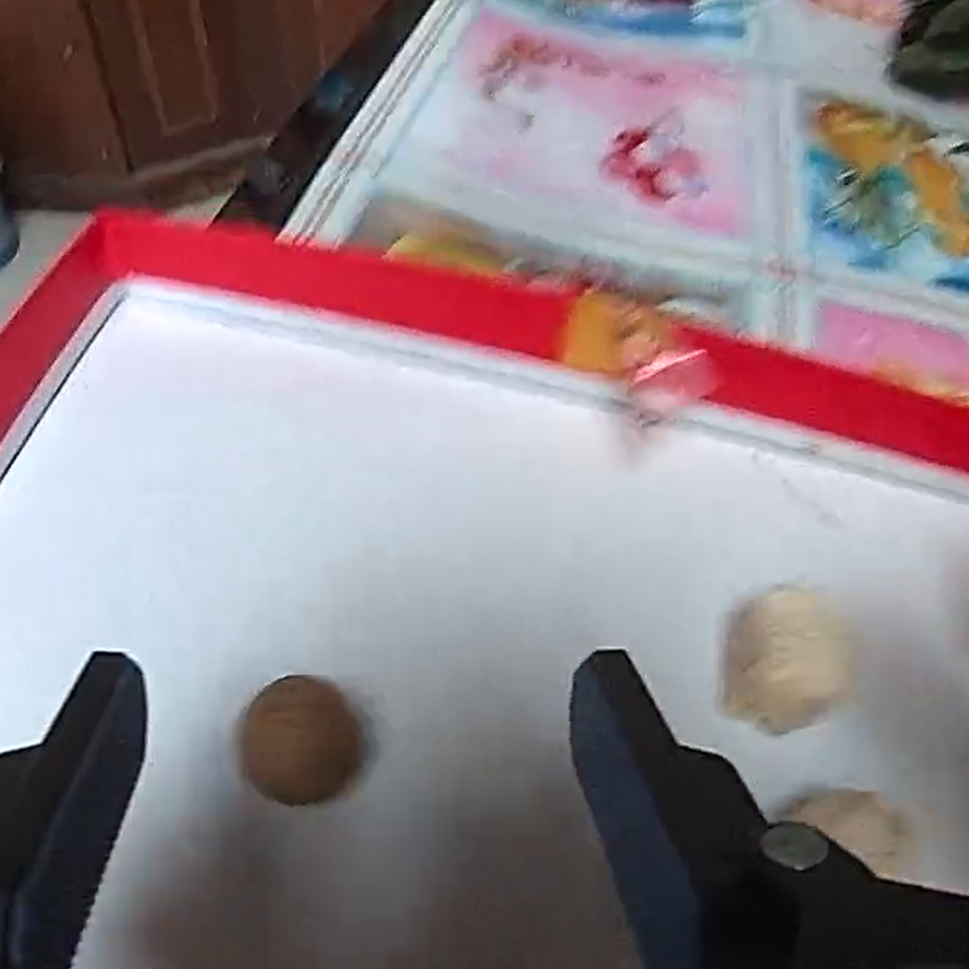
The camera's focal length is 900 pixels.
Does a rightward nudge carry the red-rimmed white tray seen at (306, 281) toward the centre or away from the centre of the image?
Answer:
toward the centre
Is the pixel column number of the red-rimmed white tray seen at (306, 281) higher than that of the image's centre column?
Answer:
no
